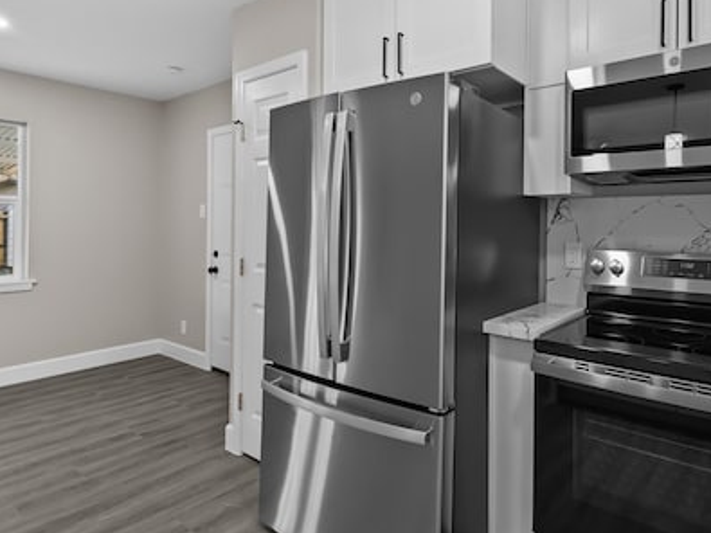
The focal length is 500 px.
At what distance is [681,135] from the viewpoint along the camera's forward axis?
4.80 ft

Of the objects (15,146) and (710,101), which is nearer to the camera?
(710,101)

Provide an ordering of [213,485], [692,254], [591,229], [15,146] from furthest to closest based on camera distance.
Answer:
[15,146]
[213,485]
[591,229]
[692,254]

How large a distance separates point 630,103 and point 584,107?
6.6 inches

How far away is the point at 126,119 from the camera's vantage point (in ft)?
16.9

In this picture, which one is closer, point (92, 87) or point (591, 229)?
point (591, 229)

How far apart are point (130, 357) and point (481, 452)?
14.2 ft

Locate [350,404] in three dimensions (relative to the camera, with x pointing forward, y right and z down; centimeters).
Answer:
(194, 0, 51)

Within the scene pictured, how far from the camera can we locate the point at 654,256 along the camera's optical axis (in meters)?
1.83

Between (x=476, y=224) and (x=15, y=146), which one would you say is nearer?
(x=476, y=224)

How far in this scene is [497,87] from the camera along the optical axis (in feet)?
6.49

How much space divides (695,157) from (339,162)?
1.22 m

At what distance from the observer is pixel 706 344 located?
1468mm

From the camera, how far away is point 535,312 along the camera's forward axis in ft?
6.66

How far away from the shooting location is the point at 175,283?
17.5 ft

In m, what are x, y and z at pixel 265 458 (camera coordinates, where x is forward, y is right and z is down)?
(2.35, -0.37, 0.82)

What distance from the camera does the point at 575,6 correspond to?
177cm

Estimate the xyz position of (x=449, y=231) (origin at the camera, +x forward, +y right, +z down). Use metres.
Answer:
(1.66, 0.32, -0.12)

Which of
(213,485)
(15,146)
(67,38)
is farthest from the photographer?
(15,146)

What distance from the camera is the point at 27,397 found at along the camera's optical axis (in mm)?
4337

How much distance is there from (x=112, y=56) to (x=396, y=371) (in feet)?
11.5

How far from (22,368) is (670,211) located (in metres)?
4.98

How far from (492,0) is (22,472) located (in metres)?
3.33
